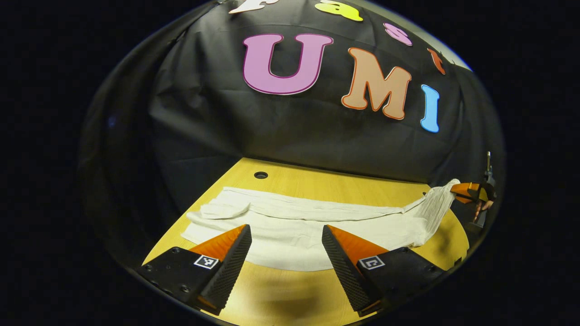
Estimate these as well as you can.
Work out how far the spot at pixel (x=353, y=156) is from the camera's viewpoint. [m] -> approx. 0.574 m
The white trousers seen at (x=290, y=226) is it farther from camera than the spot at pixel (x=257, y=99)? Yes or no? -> no
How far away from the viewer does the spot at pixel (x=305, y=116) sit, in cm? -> approx. 49.2 cm
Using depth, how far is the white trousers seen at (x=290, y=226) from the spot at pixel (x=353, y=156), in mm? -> approx. 426 mm
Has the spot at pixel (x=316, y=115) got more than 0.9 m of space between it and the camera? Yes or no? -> no
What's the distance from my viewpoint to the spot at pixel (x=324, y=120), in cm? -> approx. 49.7 cm
